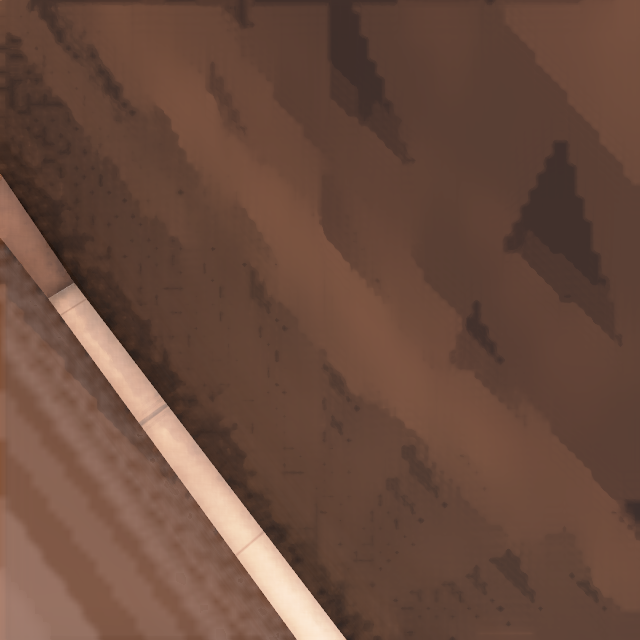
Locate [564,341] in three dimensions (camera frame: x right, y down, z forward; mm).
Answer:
(25, 2, 62)

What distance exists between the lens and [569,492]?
0.08 m

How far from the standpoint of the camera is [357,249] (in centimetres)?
8.8

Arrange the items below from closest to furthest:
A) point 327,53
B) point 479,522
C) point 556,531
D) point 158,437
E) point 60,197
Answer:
point 327,53
point 556,531
point 479,522
point 60,197
point 158,437

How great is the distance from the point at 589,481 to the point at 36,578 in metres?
0.07

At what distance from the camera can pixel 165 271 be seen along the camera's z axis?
23.8 centimetres

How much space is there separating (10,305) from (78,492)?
0.21m

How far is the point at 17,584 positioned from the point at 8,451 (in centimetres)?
4.3

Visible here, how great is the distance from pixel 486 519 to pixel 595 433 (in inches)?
2.01

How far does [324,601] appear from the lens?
788 millimetres

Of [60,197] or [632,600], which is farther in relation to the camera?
[60,197]

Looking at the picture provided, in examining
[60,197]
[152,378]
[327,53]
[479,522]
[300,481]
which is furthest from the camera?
[152,378]

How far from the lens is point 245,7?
0.240 feet

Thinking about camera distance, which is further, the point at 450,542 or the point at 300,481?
the point at 300,481

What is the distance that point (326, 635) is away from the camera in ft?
3.15

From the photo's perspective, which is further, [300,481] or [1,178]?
[1,178]

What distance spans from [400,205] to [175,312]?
22.7cm

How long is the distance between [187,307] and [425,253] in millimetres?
186

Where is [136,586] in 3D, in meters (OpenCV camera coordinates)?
(-0.039, 0.057, 0.128)

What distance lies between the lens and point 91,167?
23.2cm

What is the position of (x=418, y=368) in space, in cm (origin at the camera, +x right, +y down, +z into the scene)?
(1.6, 0.8, 9.6)

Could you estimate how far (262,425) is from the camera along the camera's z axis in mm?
277

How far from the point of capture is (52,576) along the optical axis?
8.3cm
